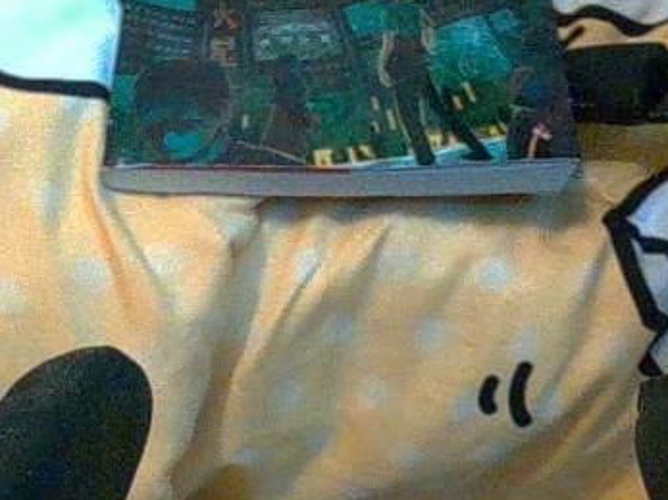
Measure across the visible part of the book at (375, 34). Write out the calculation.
Real size ≈ 14.2 cm
Endpoints: (120, 34), (555, 34)
Size in the image = 555 − 120 = 435 px
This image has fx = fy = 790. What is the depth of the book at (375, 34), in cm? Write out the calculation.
Depth = focal length × real size ÷ size in the image = 790 × 14.2 ÷ 435 = 25.8 cm
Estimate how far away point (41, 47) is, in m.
0.250
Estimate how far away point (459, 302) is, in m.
0.254
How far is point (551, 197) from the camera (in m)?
0.256
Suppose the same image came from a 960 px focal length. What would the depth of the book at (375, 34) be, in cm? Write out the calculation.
Depth = focal length × real size ÷ size in the image = 960 × 14.2 ÷ 435 = 31.3 cm
